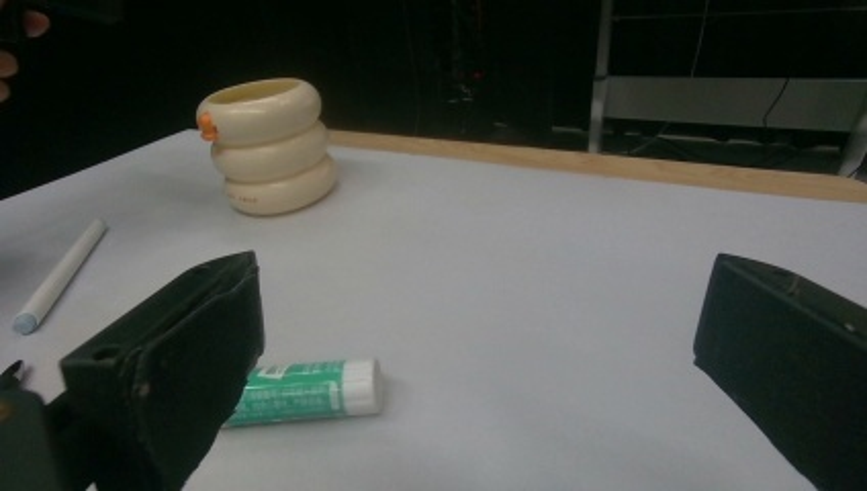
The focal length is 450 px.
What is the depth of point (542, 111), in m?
1.761
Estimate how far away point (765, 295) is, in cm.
7.2
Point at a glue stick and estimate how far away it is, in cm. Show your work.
Pixel: (307, 391)
Edges: (300, 365), (304, 420)
Size in pixels = √((304 − 300)² + (420 − 365)²) = 55 px
True size ≈ 2.4 cm
Distance = focal length × true size / size in pixels = 450 × 2.4 / 55 = 19.6 cm
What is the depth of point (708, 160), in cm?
175.1
